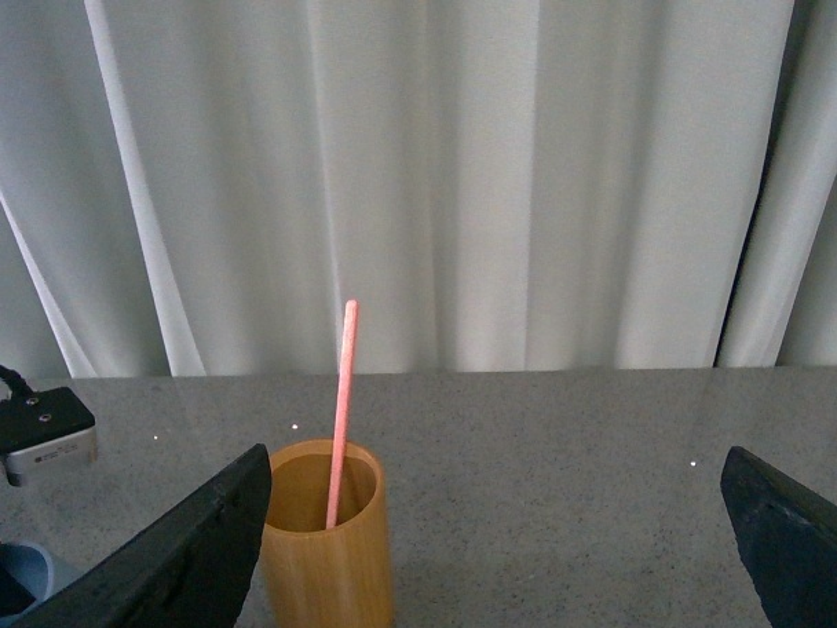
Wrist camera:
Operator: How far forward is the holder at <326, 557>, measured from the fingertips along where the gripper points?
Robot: about 11.7 centimetres
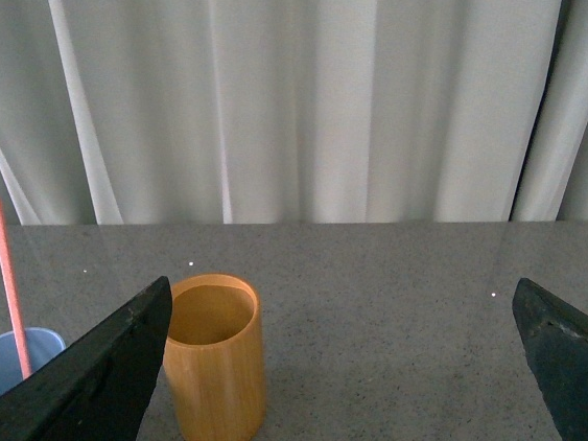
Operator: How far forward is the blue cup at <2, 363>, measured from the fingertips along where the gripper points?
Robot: about 13.8 centimetres
